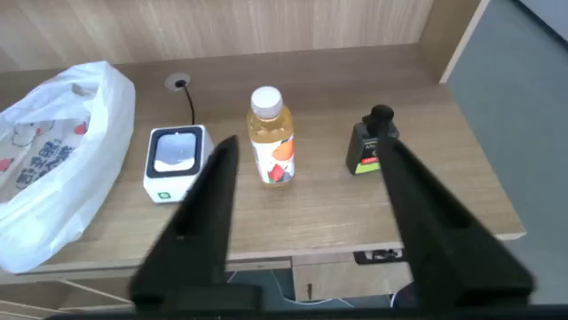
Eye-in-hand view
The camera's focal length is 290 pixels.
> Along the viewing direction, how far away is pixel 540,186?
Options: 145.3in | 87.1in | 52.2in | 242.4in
52.2in
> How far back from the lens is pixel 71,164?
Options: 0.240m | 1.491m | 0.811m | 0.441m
0.441m
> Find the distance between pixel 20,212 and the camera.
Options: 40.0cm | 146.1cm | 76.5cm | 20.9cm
40.0cm
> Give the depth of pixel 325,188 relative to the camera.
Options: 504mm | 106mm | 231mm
504mm
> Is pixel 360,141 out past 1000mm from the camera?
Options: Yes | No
No
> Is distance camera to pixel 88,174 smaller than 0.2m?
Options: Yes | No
No
